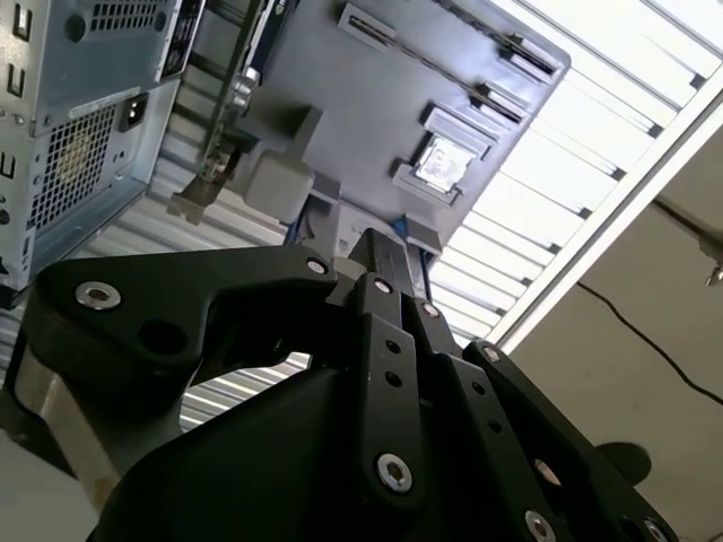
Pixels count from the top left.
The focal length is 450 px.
Query: Tell me how far it is between the surface at (122, 445) and the surface at (591, 34). (in inches)
Result: Somewhere around 14.5 inches.
Query: I need to know which is nearer the camera, the surface at (486, 315) or the surface at (93, 344).
Result: the surface at (93, 344)
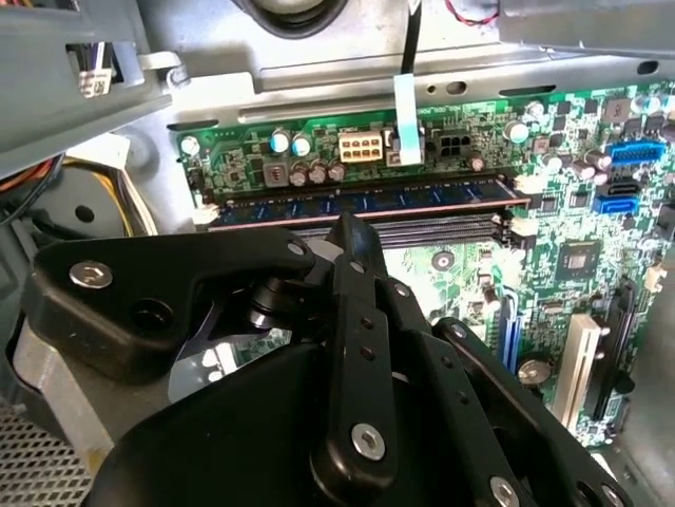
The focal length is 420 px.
Query: Tell me how far it is between the surface at (363, 313) and the surface at (426, 222). (in inches)
Result: Somewhere around 4.8 inches.
Query: I need to know which is nearer the camera, the surface at (598, 176) or the surface at (23, 102).
Result: the surface at (23, 102)
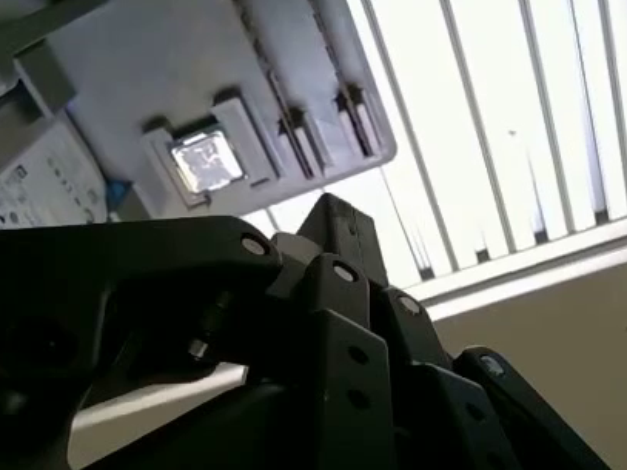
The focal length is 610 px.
Query: Tell me how far it is between the surface at (472, 255) and the surface at (604, 164). (in inches)
Result: Somewhere around 3.9 inches.
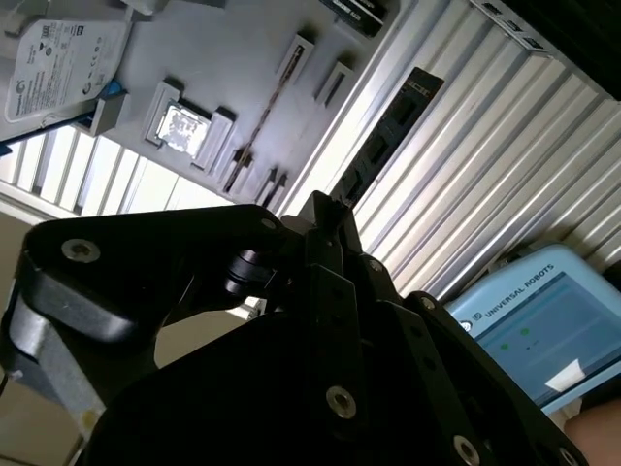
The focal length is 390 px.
Query: Tell me how far it is between the surface at (185, 252) and the surface at (81, 199). (in inches)
Result: Somewhere around 13.7 inches.
